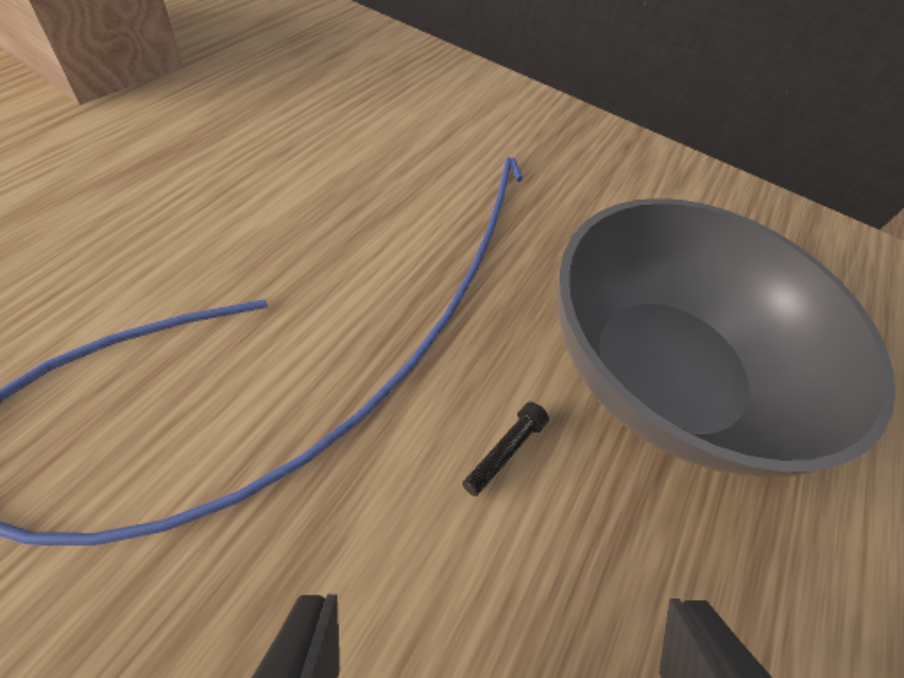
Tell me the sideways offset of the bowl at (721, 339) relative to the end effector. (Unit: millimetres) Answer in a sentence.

It comes to 94 mm to the right.

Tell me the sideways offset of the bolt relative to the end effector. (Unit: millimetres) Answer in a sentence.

It comes to 8 mm to the right.

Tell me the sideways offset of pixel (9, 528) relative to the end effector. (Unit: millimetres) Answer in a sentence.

It comes to 119 mm to the left.

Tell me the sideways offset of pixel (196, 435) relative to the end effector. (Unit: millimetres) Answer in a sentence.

It comes to 84 mm to the left.

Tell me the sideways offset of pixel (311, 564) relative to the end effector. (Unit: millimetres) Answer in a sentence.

It comes to 46 mm to the left.

